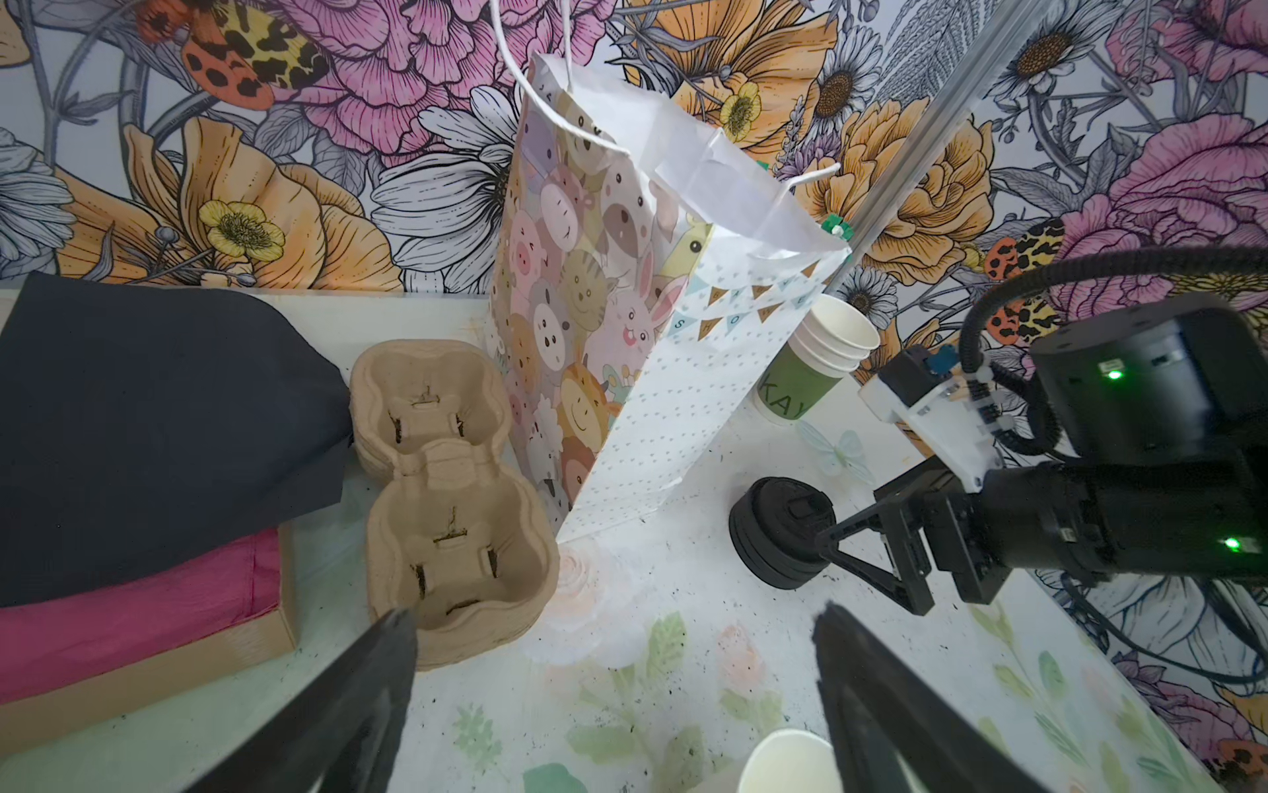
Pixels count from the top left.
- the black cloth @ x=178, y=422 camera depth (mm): 276
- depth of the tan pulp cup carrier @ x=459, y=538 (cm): 30.6
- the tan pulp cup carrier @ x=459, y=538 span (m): 0.213
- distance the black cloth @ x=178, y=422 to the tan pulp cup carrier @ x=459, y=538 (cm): 18.3
